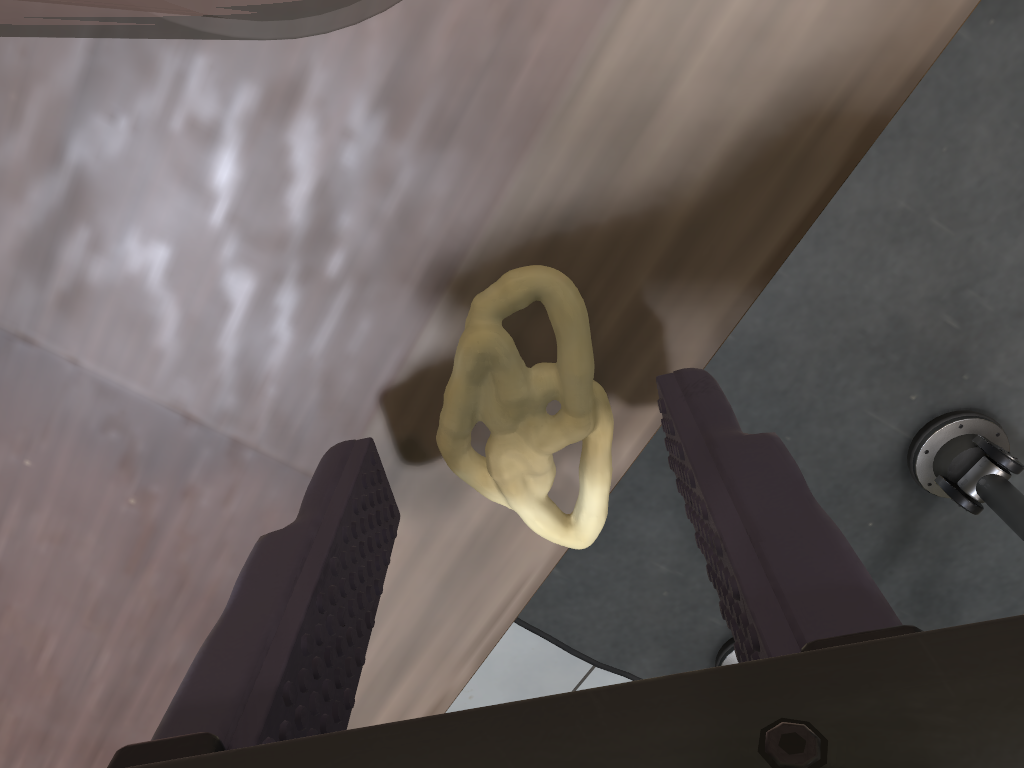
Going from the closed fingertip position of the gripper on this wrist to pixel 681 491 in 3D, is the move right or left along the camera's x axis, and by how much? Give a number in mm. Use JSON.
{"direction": "right", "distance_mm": 28}

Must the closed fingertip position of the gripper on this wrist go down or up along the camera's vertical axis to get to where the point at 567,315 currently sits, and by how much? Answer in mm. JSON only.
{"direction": "up", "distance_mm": 26}

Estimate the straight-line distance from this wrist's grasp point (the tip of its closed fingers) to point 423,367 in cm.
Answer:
3.0

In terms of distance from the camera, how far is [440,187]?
5.86 inches

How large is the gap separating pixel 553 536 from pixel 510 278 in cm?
5.8

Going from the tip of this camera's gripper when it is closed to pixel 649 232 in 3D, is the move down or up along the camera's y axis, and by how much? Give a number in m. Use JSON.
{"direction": "up", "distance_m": 0.044}

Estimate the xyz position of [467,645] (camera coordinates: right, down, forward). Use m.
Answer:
(-0.012, 0.068, 0.197)

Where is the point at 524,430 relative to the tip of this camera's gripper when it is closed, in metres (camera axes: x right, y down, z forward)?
(0.000, -0.003, 0.004)

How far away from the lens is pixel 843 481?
812mm

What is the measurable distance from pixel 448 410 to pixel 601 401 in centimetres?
3.2

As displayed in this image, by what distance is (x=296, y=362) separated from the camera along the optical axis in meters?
0.164

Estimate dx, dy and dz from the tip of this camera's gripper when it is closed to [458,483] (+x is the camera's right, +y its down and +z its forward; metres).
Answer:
(-0.015, 0.010, 0.025)

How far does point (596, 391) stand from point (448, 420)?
0.031 metres

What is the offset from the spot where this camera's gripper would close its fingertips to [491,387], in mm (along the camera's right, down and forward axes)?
(-6, -12, 2)

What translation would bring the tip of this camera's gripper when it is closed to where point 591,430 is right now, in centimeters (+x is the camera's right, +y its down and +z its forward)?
(1.4, -0.3, 0.3)

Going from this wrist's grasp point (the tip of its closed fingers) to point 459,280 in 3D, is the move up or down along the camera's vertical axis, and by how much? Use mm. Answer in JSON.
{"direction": "up", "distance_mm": 34}

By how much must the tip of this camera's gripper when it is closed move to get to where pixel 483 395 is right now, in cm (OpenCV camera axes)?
(-0.8, -1.1, 0.3)

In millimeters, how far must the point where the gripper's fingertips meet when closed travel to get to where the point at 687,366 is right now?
42

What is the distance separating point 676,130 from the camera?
0.473 feet

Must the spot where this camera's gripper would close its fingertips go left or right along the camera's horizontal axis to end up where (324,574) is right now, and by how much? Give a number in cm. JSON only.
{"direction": "left", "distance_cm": 3.0}
